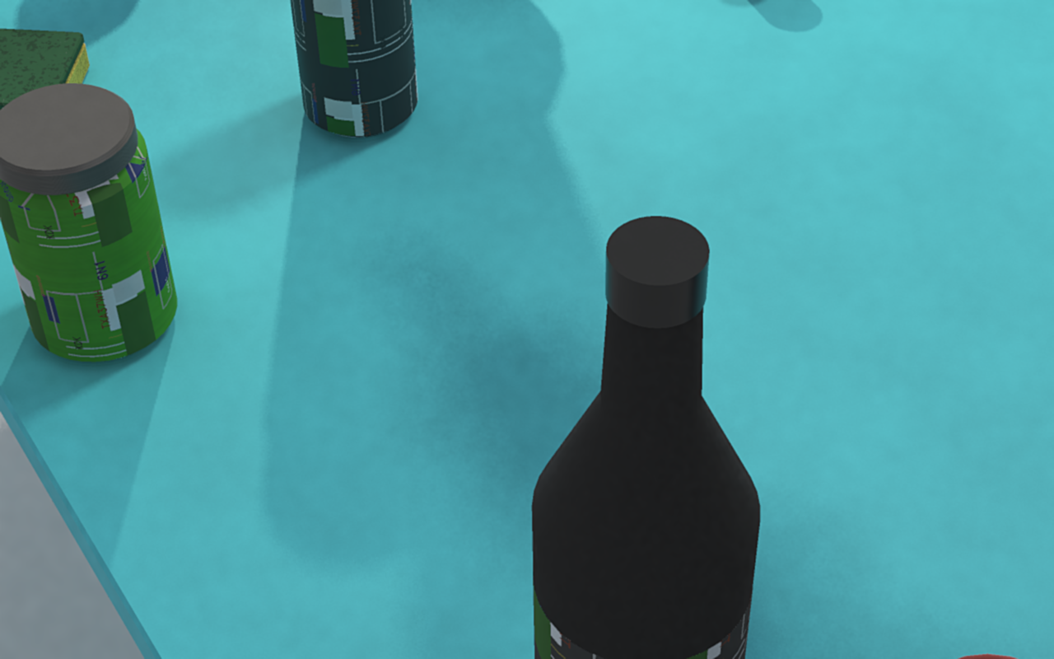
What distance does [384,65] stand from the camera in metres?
1.023

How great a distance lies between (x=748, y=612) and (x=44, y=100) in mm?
440

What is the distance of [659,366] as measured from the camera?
1.819 ft

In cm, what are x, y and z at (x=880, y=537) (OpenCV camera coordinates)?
(16.0, 9.4, 84.8)

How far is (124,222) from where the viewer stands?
879mm

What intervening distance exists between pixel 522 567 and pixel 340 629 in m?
0.086

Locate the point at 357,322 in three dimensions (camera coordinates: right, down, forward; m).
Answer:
(-0.086, -0.004, 0.953)

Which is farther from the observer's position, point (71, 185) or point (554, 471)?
point (71, 185)

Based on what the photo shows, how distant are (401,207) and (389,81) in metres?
0.073

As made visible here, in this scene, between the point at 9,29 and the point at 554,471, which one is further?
the point at 9,29

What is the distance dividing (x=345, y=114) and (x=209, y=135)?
8.3 cm

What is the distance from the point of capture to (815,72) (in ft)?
3.595

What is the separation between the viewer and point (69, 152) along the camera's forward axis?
0.855m

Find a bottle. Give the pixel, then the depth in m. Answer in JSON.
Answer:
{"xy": [646, 479], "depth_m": 0.580}

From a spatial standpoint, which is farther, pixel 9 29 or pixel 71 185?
pixel 9 29

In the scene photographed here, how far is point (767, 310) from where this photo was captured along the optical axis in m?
0.954

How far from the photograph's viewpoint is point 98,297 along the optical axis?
2.947ft

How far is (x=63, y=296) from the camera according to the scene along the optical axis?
2.940ft
